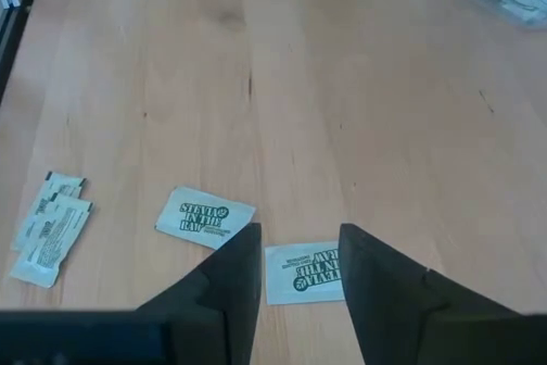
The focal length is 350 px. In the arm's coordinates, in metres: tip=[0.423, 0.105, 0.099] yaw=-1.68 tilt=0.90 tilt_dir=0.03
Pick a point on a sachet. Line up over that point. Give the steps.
Sachet: at (305, 271)
Where the gripper would land: (317, 312)
Error right in the picture ≈ -0.006 m
Error up in the picture ≈ 0.025 m
Picture right, in the arm's axes = (cos(yaw), sin(yaw)) = (cos(-1.68), sin(-1.68)) = (-0.109, -0.994)
Picture up, in the arm's axes = (-sin(yaw), cos(yaw)) = (0.994, -0.109)
Move = error right × picture right + error up × picture up = -0.006 × (-0.109, -0.994) + 0.025 × (0.994, -0.109) = (0.026, 0.003) m
New position = tip + move = (0.423, 0.105) + (0.026, 0.003) = (0.449, 0.108) m
Distance to move = √(0.026² + 0.003²) = 0.026 m
Lined up to begin with (within 0.02 m)? 0.026 ≥ 0.02, so no
